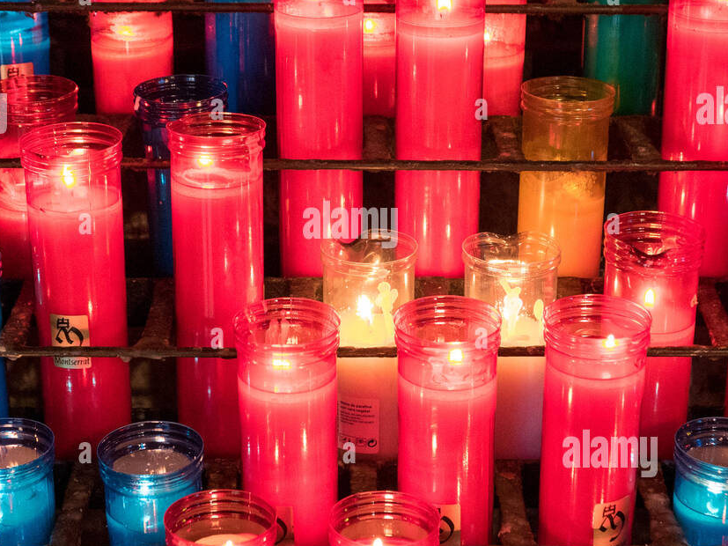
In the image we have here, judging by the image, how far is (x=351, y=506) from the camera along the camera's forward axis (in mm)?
1877

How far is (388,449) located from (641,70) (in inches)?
29.1

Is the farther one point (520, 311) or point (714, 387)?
point (714, 387)

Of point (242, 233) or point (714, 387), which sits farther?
point (714, 387)

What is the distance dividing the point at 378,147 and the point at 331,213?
0.13 metres

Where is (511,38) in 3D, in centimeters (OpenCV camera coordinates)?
(24, -38, 215)

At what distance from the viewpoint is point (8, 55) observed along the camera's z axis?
2159 millimetres

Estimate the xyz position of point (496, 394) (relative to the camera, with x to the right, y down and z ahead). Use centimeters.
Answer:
(21, 19, 213)

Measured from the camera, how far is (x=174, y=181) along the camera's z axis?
194cm

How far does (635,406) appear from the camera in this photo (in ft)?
6.29

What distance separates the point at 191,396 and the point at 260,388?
0.33 meters

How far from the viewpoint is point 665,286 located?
2024 millimetres

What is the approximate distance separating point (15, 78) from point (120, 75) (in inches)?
6.6

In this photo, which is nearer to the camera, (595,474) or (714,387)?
(595,474)

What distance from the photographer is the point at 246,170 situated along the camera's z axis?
1917 millimetres

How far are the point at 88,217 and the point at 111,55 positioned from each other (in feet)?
1.13

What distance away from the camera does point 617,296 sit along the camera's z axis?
206 centimetres

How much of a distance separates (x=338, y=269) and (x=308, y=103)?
0.26 m

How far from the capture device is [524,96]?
6.87 ft

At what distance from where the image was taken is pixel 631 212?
6.81 feet

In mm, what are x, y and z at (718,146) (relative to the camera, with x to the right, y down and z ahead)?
(532, -190, 2012)
